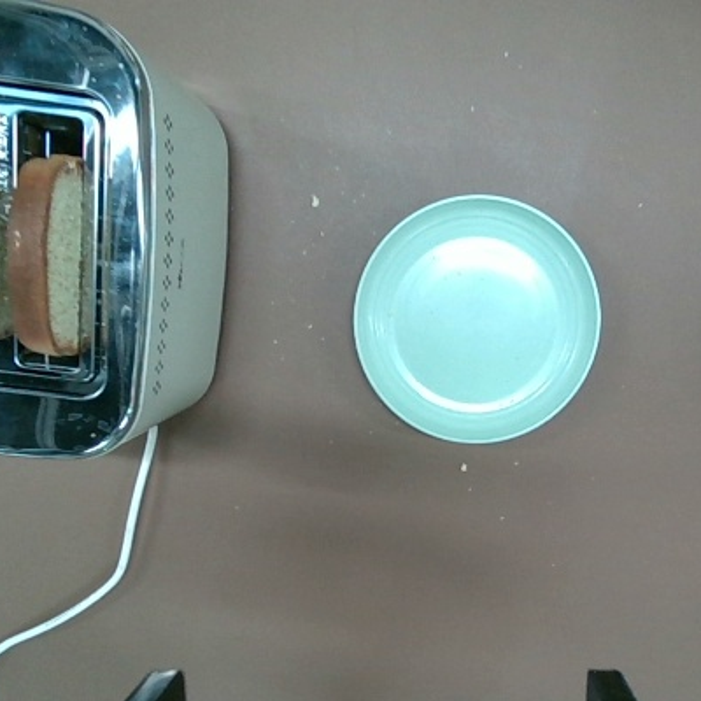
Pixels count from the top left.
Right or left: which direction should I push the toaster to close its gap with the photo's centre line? right
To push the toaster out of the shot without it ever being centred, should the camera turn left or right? right
